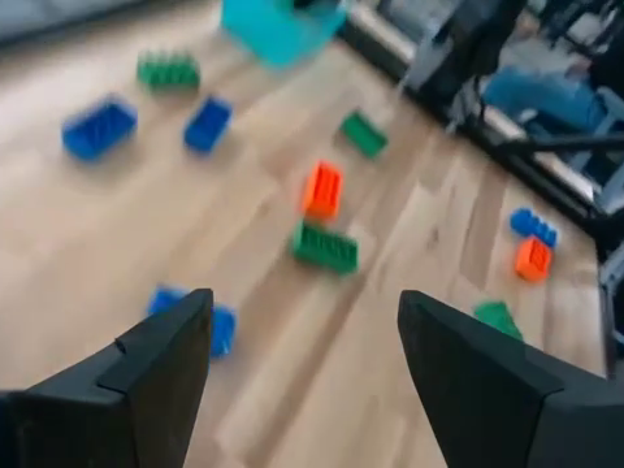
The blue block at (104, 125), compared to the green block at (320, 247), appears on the left side in the image.
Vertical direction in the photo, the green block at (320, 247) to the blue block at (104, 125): up.
